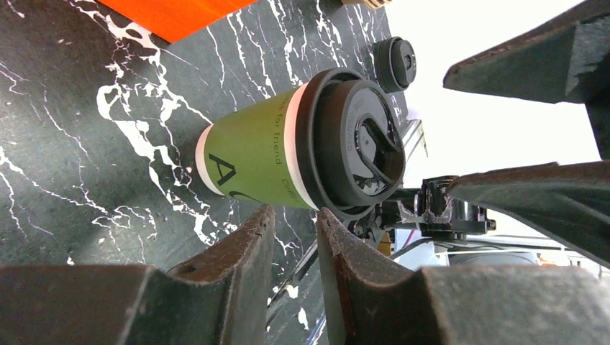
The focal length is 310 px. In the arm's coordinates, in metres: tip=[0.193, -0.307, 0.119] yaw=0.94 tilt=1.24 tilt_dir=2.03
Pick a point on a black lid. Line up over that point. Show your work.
Black lid: pixel (395, 54)
Where the gripper would land: (169, 212)
Error right in the picture ≈ 0.354 m
Error up in the picture ≈ 0.258 m
Picture right, in the arm's axes = (cos(yaw), sin(yaw)) = (cos(0.94), sin(0.94)) = (0.590, 0.808)
Picture up, in the arm's axes = (-sin(yaw), cos(yaw)) = (-0.808, 0.590)
Move = error right × picture right + error up × picture up = 0.354 × (0.590, 0.808) + 0.258 × (-0.808, 0.590) = (0.000, 0.438) m
Target = tip + move = (0.193, -0.307) + (0.000, 0.438) = (0.193, 0.131) m
Distance to move = √(0.000² + 0.438²) = 0.438 m
Lined up to begin with (within 0.02 m)? 0.438 ≥ 0.02, so no
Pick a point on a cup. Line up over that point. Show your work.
Cup: pixel (303, 151)
Where the gripper would land: (169, 212)
Error right in the picture ≈ 0.003 m
Error up in the picture ≈ 0.030 m
Picture right, in the arm's axes = (cos(yaw), sin(yaw)) = (cos(0.94), sin(0.94)) = (0.590, 0.808)
Picture up, in the arm's axes = (-sin(yaw), cos(yaw)) = (-0.808, 0.590)
Move = error right × picture right + error up × picture up = 0.003 × (0.590, 0.808) + 0.030 × (-0.808, 0.590) = (-0.022, 0.020) m
Target = tip + move = (0.193, -0.307) + (-0.022, 0.020) = (0.171, -0.287) m
Distance to move = √((-0.022)² + 0.020²) = 0.030 m
Lined up to begin with (within 0.02 m)? 0.030 ≥ 0.02, so no
